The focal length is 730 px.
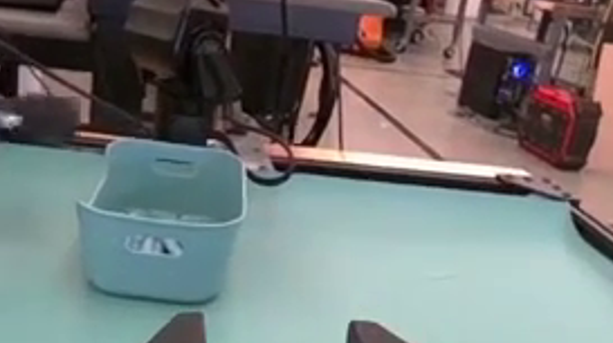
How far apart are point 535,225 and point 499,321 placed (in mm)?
205

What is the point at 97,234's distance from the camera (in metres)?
0.419

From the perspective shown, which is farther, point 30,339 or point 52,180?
point 52,180

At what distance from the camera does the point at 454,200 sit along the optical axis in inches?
28.14

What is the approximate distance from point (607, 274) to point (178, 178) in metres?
0.349

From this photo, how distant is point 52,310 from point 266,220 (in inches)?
8.50

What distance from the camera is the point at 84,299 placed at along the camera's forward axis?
430 mm

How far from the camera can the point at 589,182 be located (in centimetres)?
370.9

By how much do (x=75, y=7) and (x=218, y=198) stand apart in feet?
2.325

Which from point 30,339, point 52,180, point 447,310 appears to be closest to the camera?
point 30,339

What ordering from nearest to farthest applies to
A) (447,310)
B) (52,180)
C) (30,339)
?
(30,339) < (447,310) < (52,180)

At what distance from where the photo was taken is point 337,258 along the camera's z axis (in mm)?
546

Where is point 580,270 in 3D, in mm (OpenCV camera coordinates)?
(216, 80, 608)

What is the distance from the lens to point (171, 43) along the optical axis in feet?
1.959

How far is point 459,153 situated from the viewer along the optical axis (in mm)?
3566

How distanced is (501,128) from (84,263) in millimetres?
3882

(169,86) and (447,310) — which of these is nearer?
(447,310)

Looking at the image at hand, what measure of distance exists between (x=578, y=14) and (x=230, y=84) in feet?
12.243

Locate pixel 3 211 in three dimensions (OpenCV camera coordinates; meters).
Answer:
(-0.228, 0.030, 0.525)

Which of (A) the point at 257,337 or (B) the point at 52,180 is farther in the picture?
(B) the point at 52,180

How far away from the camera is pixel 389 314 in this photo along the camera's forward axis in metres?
0.482

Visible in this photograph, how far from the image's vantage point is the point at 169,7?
59.7 centimetres

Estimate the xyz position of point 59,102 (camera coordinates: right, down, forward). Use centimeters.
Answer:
(-16.7, -4.7, 47.9)
